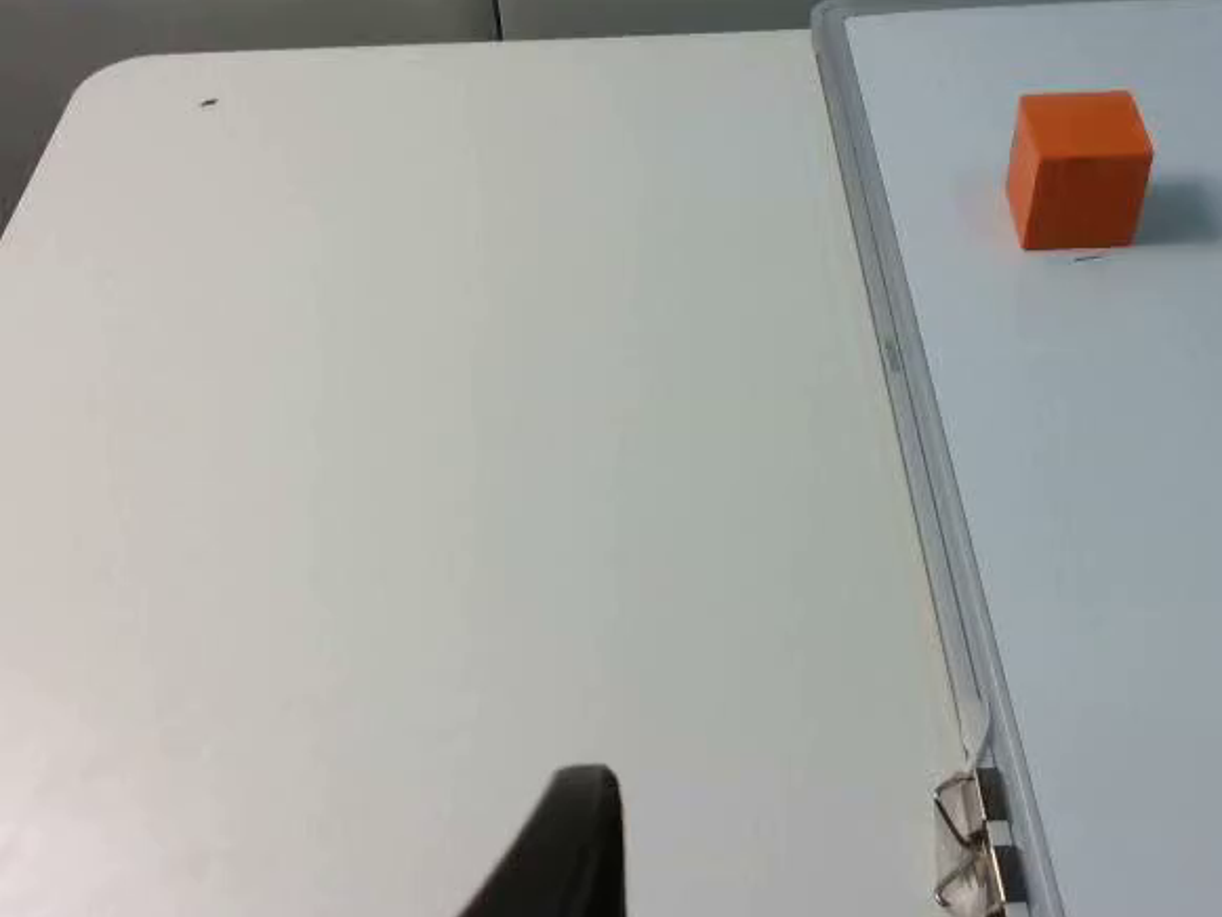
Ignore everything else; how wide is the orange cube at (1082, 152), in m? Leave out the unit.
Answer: 0.063
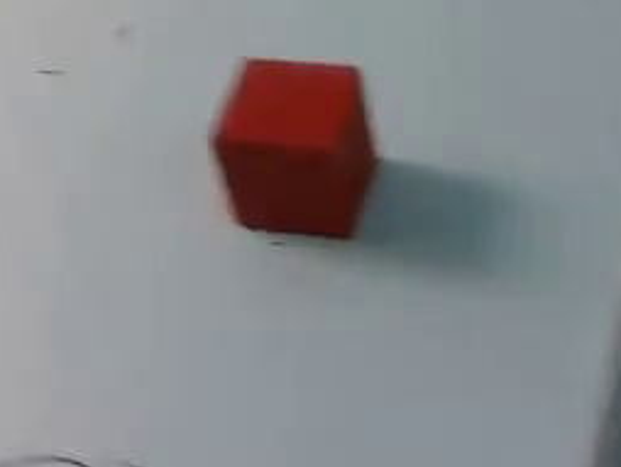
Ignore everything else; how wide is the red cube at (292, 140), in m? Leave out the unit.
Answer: 0.066
